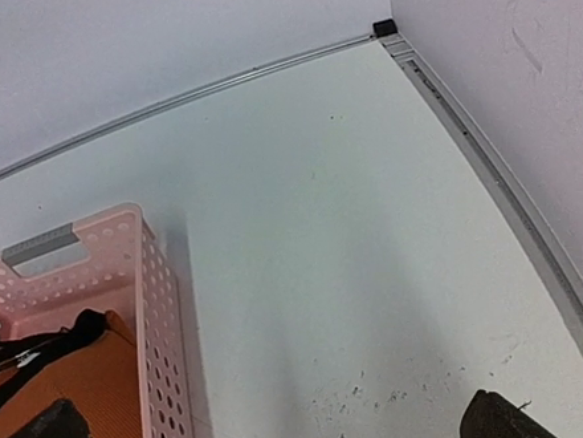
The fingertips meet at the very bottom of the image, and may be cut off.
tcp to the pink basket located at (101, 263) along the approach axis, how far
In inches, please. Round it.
9 inches

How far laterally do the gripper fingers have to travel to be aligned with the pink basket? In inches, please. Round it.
left 6 inches

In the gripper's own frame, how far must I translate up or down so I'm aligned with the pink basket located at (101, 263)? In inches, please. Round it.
down 5 inches

